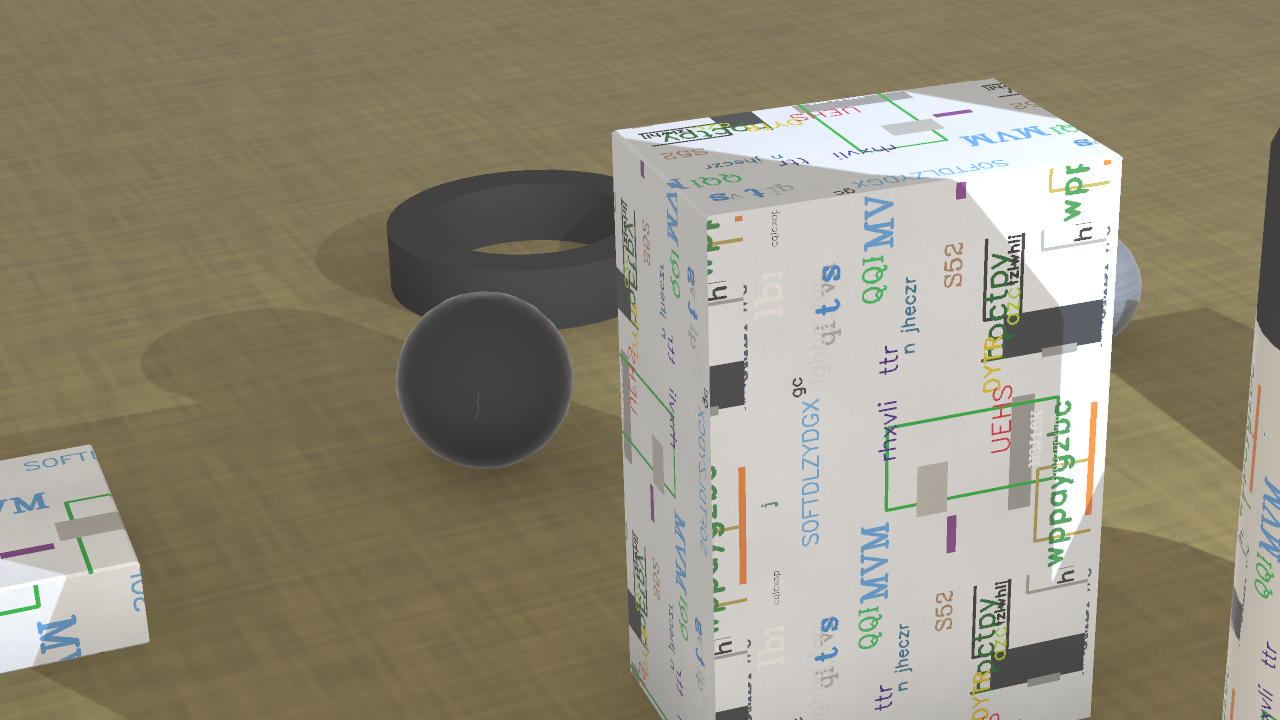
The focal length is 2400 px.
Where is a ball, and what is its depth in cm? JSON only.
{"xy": [484, 380], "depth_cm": 74.0}
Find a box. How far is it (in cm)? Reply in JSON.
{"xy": [865, 406], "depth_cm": 56.9}
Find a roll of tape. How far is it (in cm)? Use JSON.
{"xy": [506, 219], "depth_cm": 95.3}
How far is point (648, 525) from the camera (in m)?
0.618
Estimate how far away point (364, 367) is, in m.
0.850
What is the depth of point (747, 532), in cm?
57.2
